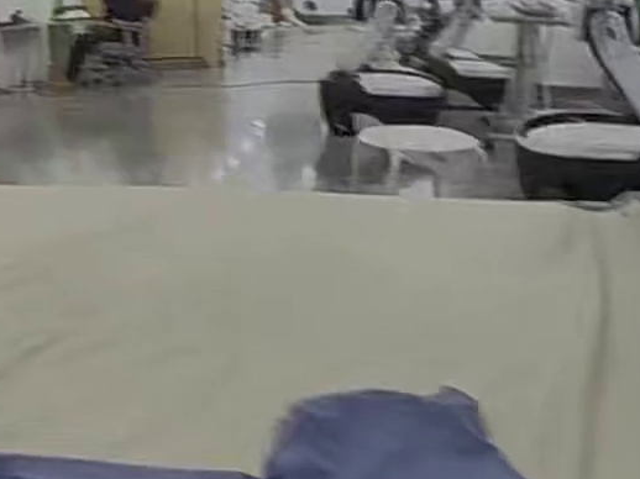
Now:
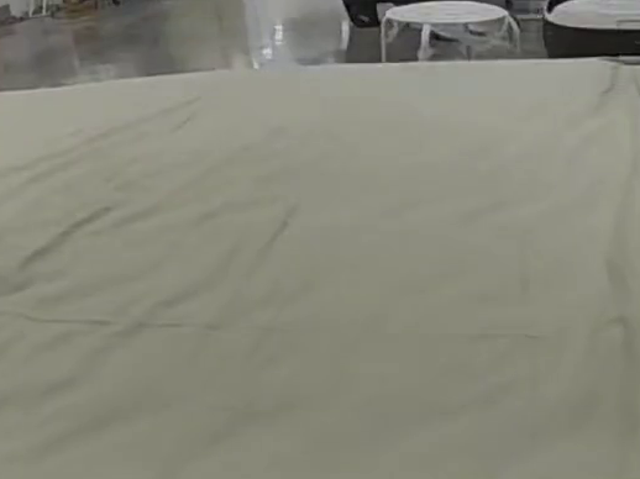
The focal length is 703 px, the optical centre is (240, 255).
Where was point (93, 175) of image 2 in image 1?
[52, 294]
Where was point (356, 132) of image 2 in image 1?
[313, 272]
